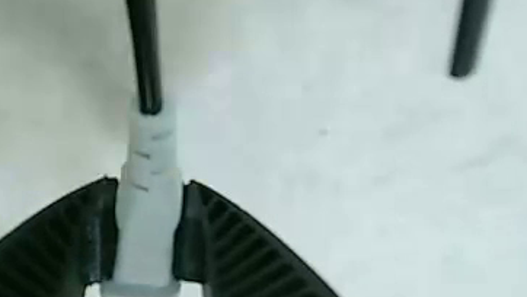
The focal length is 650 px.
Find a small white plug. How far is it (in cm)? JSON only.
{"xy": [143, 287], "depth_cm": 12.4}
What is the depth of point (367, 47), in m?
0.113
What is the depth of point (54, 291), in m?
0.099
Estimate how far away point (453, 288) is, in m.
0.166
